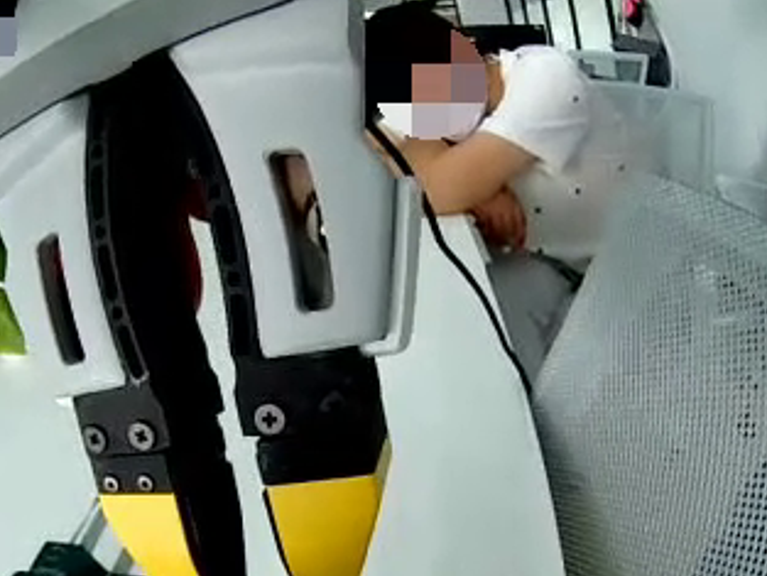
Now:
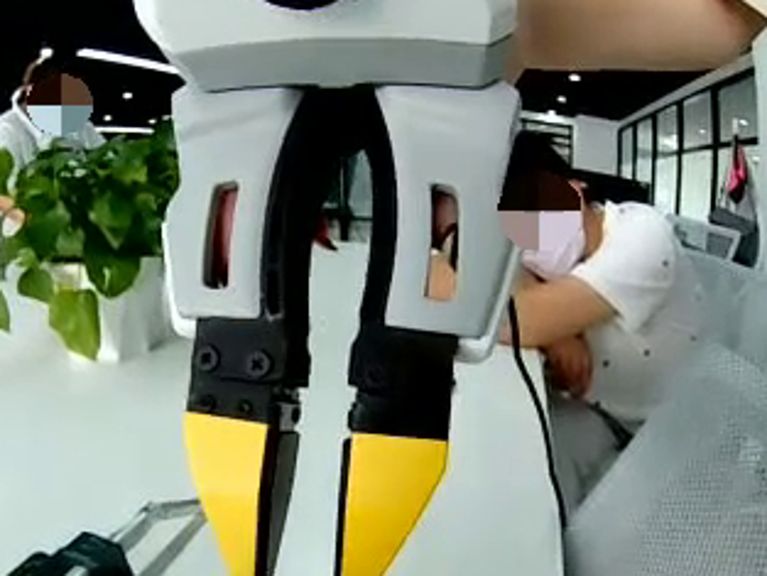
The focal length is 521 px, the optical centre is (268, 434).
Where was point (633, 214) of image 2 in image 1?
[531, 57]
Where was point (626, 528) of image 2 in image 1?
[595, 380]
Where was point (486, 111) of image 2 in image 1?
moved
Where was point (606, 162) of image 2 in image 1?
[495, 14]
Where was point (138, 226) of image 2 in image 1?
hidden
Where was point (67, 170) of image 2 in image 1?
out of view
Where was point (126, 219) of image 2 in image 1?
hidden
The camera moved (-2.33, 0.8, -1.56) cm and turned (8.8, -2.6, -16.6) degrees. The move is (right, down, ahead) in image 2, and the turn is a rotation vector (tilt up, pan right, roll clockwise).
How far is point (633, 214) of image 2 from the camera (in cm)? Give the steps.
In image 1: (531, 57)
Lens distortion: too large to triangulate
Estimated depth: about 61.6 cm
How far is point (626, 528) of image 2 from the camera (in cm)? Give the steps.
In image 1: (595, 380)
Lens distortion: too large to triangulate
Estimated depth: about 25.0 cm
